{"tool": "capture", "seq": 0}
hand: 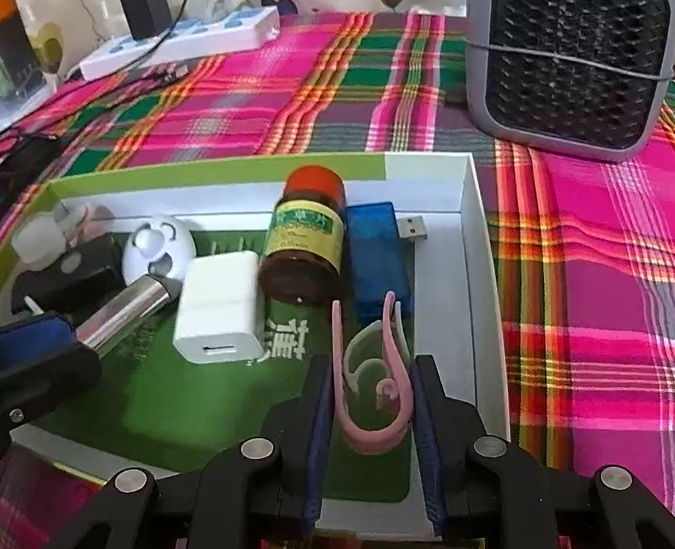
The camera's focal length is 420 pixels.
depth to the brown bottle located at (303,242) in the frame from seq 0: 6 in
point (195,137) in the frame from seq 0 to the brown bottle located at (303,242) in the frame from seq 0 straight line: 7 in
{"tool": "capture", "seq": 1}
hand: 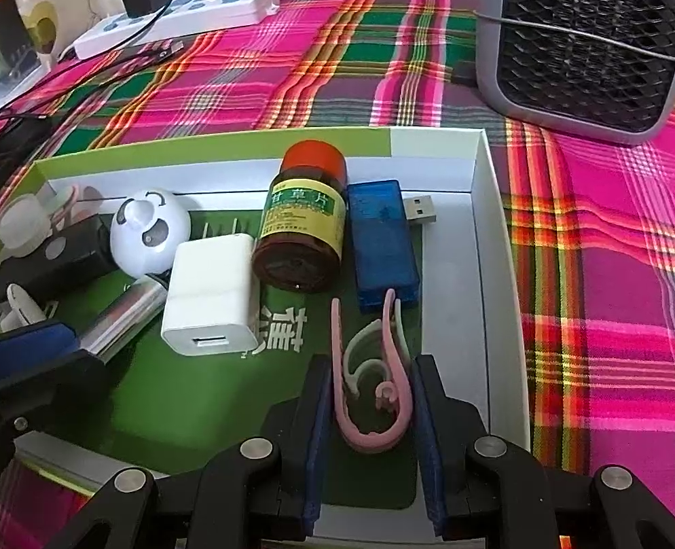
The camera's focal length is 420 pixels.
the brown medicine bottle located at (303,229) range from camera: 5 in
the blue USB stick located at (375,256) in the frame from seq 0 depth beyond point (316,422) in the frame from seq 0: 3 in
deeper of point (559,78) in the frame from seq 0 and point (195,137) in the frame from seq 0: point (195,137) in the frame from seq 0
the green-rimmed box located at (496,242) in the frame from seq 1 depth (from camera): 5 in
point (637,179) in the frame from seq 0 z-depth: 8 in
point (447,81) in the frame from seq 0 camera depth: 11 in
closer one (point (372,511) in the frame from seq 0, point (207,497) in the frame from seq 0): point (207,497) in the frame from seq 0
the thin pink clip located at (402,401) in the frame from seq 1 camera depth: 4 in
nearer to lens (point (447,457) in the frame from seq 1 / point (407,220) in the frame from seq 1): point (447,457) in the frame from seq 1
